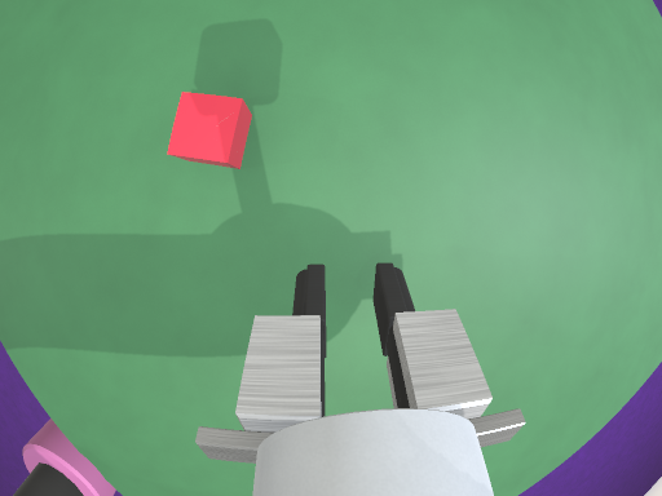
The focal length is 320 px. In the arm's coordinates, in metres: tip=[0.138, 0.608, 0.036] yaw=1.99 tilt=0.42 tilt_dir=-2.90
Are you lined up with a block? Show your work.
Block: pixel (210, 129)
Going straight down, the gripper lands at: (343, 272)
Error right in the picture ≈ -0.058 m
Error up in the picture ≈ 0.067 m
Picture right, in the arm's axes = (cos(yaw), sin(yaw)) = (cos(1.99), sin(1.99)) = (-0.407, 0.913)
Picture up, in the arm's axes = (-sin(yaw), cos(yaw)) = (-0.913, -0.407)
Move = error right × picture right + error up × picture up = -0.058 × (-0.407, 0.913) + 0.067 × (-0.913, -0.407) = (-0.038, -0.080) m
Goal = tip + move = (0.138, 0.608) + (-0.038, -0.080) = (0.100, 0.528) m
Distance to move = √((-0.038)² + (-0.080)²) = 0.089 m
Lined up (within 0.02 m)? 0.089 ≥ 0.02, so no
